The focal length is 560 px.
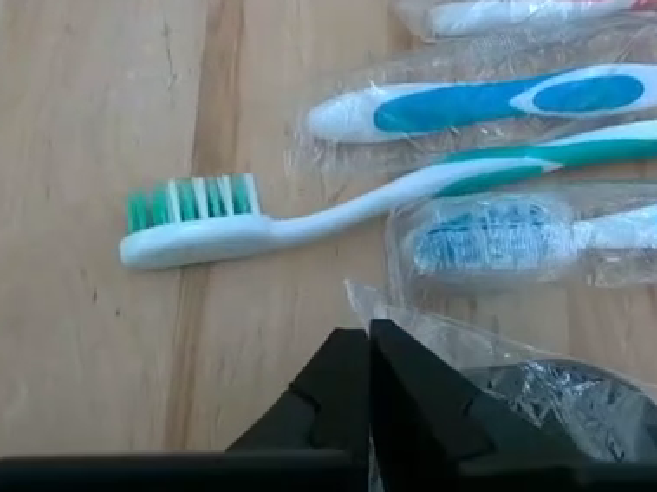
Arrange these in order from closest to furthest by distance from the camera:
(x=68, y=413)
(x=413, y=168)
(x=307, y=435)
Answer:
1. (x=307, y=435)
2. (x=68, y=413)
3. (x=413, y=168)

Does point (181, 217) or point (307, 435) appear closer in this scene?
point (307, 435)

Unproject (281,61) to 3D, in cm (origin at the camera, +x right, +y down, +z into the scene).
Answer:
(-1.2, -4.7, 14.1)

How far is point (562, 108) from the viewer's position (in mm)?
137

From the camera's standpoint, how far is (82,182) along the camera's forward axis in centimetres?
12.7

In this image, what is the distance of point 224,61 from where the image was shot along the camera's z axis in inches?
5.47

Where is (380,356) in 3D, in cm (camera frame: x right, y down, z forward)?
(0.8, 1.7, 9.0)

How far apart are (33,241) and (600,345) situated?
131mm

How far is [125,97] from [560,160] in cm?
10.4

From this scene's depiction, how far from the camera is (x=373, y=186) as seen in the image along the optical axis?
13.5cm

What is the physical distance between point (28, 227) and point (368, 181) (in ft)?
0.257

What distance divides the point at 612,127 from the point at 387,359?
3.52 inches

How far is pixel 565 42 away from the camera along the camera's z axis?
14.6 cm

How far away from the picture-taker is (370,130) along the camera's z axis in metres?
0.134

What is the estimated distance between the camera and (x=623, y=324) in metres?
0.133

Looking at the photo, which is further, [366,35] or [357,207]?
[366,35]

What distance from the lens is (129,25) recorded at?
0.452ft

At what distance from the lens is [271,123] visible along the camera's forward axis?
13.6 centimetres

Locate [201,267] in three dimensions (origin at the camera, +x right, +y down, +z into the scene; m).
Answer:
(-0.029, 0.005, 0.126)

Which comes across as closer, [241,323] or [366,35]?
[241,323]

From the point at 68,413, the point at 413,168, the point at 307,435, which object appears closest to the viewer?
the point at 307,435

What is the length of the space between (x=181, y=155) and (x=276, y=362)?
53 millimetres

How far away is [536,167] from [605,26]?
48 millimetres
